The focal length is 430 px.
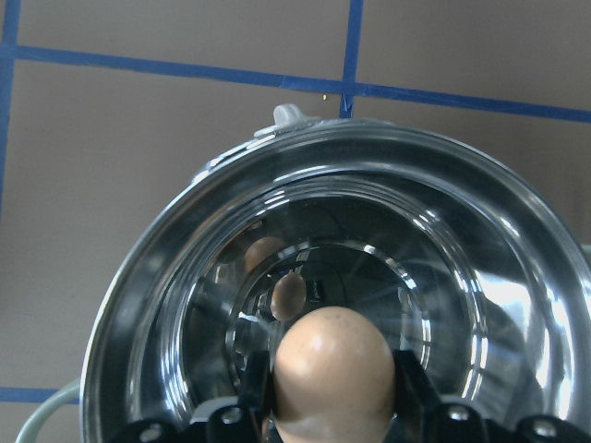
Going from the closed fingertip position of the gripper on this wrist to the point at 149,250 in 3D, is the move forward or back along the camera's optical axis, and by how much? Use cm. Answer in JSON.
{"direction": "forward", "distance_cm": 1.9}

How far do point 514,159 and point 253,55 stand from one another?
21.7 centimetres

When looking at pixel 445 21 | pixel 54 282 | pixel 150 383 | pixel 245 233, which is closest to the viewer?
pixel 150 383

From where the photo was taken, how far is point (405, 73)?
0.328 m

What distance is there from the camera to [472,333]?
265mm

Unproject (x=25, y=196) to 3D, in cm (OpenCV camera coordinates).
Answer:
(-19.1, -1.7, 29.7)

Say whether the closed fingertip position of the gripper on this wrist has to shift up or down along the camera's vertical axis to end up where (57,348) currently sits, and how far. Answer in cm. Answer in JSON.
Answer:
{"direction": "down", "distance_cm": 3.1}

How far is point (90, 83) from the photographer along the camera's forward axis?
303 millimetres

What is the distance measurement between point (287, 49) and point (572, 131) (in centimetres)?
23.7

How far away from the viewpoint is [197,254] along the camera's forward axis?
0.206m

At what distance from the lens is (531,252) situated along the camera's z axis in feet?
0.695

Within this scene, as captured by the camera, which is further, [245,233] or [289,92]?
[289,92]

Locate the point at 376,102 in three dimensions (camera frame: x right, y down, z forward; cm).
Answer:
(5.8, -9.0, 32.5)

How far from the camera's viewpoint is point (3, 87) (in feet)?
0.972

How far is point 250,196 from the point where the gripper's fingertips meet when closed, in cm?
9.1

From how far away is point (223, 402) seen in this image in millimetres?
118

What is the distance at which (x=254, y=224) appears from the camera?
23.3 centimetres

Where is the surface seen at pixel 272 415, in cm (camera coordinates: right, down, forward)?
(-0.9, 6.6, 14.4)

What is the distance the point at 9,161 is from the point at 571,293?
35.3 cm

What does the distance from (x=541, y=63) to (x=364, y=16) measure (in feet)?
0.486

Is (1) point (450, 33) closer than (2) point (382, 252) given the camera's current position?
No

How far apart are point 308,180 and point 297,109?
0.366ft

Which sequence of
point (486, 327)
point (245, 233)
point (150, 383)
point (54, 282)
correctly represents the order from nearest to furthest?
point (150, 383) < point (245, 233) < point (486, 327) < point (54, 282)

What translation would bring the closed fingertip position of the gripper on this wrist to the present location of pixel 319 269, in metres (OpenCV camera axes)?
(0.002, -0.027, 0.119)

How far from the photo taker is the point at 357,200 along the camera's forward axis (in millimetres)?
253

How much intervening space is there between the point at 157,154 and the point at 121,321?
0.159 m

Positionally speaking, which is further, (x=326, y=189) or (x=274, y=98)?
(x=274, y=98)
